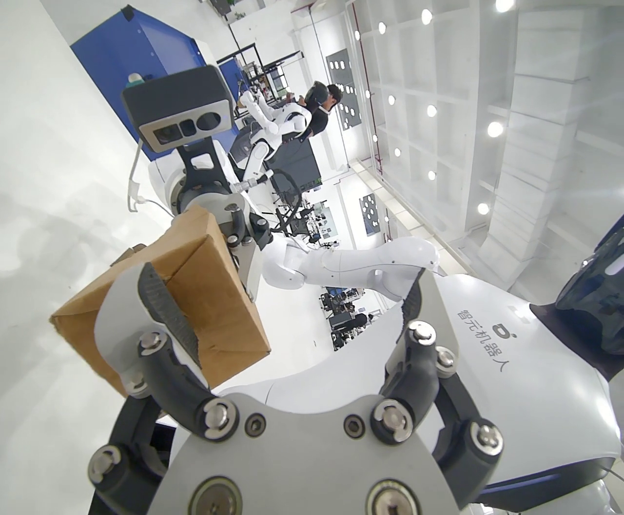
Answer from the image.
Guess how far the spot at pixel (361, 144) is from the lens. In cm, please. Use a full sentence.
The estimated depth of the spot at pixel (361, 144) from the camera is 675.8cm.

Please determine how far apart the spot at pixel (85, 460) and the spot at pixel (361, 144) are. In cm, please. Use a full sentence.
The spot at pixel (361, 144) lies at a distance from the spot at pixel (85, 460) of about 776.5cm.

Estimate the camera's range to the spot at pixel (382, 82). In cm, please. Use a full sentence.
The spot at pixel (382, 82) appears at a camera distance of 540.2cm.

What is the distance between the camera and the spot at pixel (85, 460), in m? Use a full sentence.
The spot at pixel (85, 460) has a depth from the camera of 0.229m.

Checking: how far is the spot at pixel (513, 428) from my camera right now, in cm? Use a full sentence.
The spot at pixel (513, 428) is at a depth of 20.6cm.

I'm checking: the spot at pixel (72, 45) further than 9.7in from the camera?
yes

